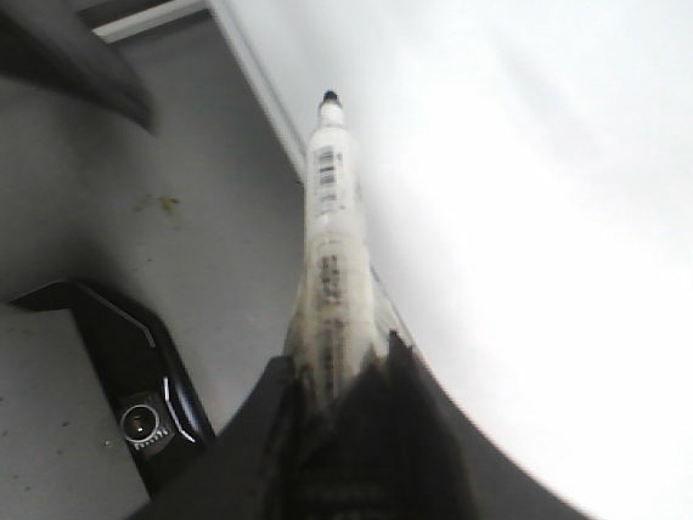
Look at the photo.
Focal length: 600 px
What is the depth value of the spot at pixel [208, 152]?
The depth is 42.3 in.
The spot at pixel [51, 167] and the spot at pixel [516, 69]: which of them is farther from the lens?
The spot at pixel [51, 167] is farther.
Determine whether the spot at pixel [61, 188] or the spot at pixel [617, 393] is closer to the camera.
The spot at pixel [617, 393], it seems.
Can you measure the spot at pixel [396, 395] to the spot at pixel [463, 168]?
Around 10.0 in, point to point.
Find the depth of the spot at pixel [463, 168].
It's roughly 13.1 in from the lens.
